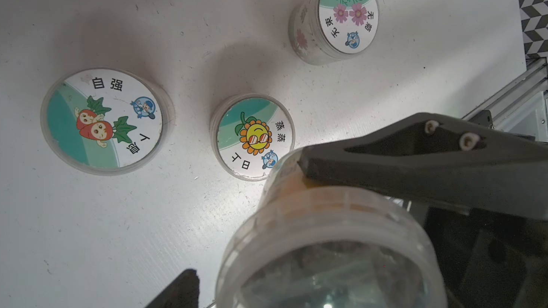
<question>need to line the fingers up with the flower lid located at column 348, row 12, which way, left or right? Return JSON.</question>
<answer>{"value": "right"}</answer>
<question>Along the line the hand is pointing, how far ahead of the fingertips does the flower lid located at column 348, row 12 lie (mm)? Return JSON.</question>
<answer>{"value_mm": 236}</answer>
